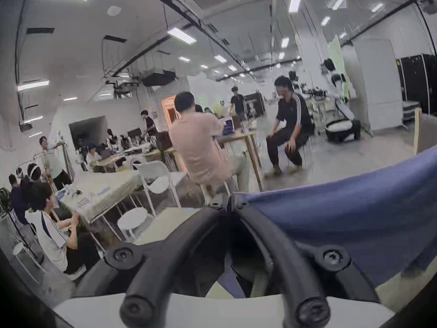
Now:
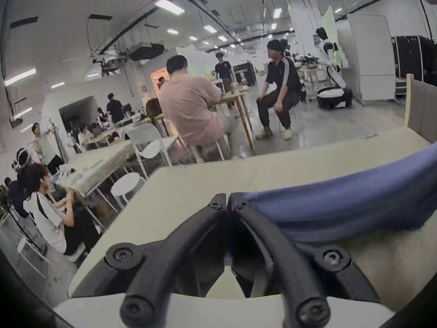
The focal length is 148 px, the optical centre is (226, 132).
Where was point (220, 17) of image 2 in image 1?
[230, 46]
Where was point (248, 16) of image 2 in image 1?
[257, 45]
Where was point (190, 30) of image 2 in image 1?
[202, 58]
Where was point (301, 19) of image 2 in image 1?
[308, 47]
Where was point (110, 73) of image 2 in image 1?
[122, 95]
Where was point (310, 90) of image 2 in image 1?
[319, 122]
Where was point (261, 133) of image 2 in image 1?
[270, 171]
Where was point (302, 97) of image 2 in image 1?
[311, 132]
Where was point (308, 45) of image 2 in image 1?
[316, 74]
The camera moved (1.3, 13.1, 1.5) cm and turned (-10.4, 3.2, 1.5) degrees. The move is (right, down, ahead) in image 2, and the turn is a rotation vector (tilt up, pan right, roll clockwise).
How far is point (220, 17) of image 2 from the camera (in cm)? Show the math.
Same point in image 1: (230, 46)
Lens distortion: too large to triangulate
Depth: about 622.6 cm
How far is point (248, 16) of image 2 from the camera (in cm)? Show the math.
Same point in image 1: (257, 45)
Lens distortion: too large to triangulate
Depth: about 625.0 cm
